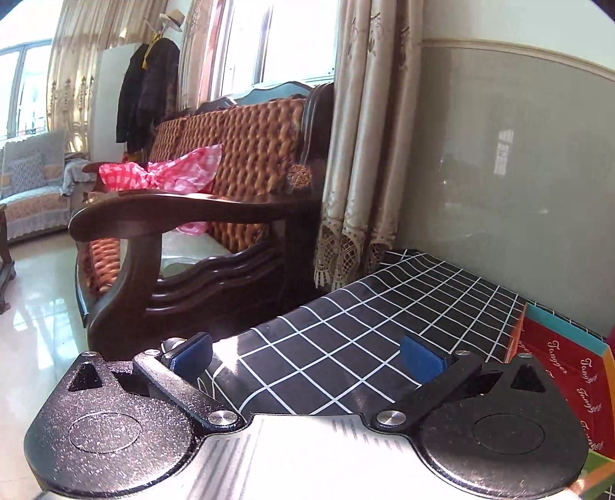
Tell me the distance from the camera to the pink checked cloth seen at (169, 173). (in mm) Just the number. 969
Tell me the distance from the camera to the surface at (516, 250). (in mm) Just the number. 492
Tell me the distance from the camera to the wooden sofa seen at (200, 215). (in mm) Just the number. 502
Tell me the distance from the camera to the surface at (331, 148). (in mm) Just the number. 632
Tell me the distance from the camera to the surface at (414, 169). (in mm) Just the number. 636
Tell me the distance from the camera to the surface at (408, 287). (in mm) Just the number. 452
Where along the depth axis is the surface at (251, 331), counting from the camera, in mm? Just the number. 304
